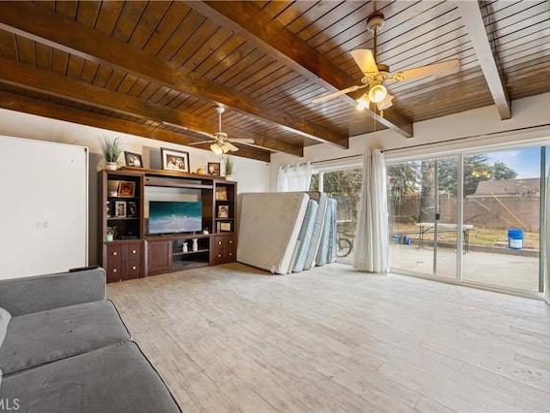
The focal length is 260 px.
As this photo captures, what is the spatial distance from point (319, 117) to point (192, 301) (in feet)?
11.0

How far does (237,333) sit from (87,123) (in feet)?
13.1

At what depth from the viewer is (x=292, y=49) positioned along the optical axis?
2.19 metres

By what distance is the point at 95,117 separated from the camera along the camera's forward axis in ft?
13.3

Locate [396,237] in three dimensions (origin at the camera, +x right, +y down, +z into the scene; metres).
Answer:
(2.25, 0.57, 4.81)

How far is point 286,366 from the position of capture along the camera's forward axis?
1.94 metres

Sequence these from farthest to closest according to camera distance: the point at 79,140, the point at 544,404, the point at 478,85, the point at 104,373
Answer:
the point at 79,140
the point at 478,85
the point at 544,404
the point at 104,373

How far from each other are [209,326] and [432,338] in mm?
2107

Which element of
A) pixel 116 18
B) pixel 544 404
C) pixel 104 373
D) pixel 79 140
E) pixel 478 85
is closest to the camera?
pixel 104 373

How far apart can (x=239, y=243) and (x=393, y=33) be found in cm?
450

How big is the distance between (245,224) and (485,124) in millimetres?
4418

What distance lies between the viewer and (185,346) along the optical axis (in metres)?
2.18

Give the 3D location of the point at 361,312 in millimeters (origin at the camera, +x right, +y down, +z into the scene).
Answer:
(986, 1213, 2951)

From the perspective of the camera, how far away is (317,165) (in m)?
5.74

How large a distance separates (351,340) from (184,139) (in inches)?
178

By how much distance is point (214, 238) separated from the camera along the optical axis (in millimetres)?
5248

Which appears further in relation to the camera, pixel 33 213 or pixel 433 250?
pixel 433 250

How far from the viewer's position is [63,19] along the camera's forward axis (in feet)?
6.50

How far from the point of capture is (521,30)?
2.16 metres

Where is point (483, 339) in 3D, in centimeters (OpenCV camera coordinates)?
(189, 121, 237)

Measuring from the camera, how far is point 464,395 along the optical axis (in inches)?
66.5

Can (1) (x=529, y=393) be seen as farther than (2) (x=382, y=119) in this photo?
No
